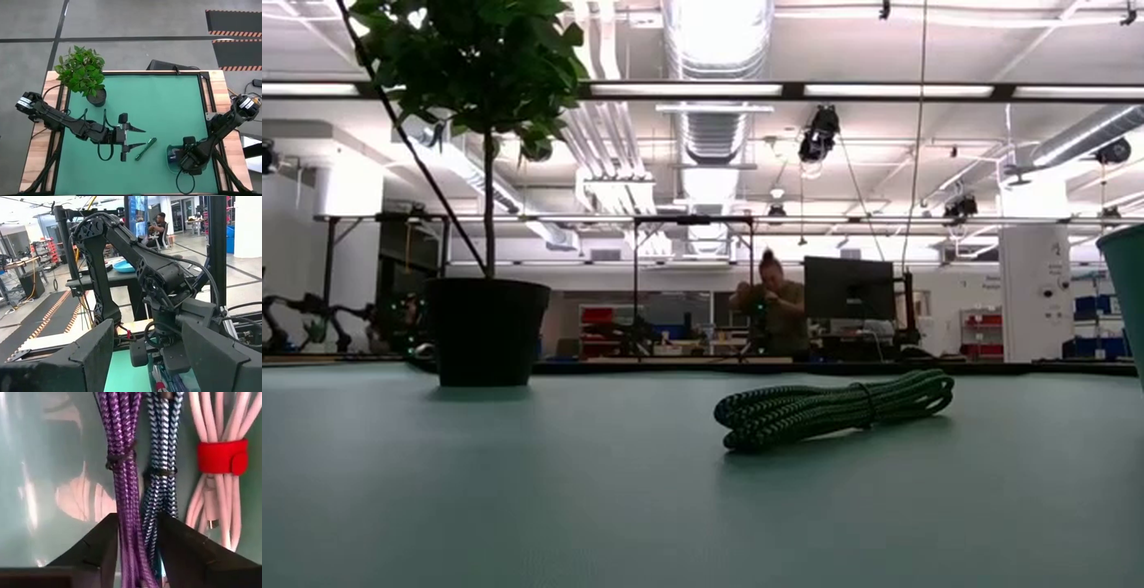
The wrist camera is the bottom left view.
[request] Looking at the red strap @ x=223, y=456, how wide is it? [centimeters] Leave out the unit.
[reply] 1.3
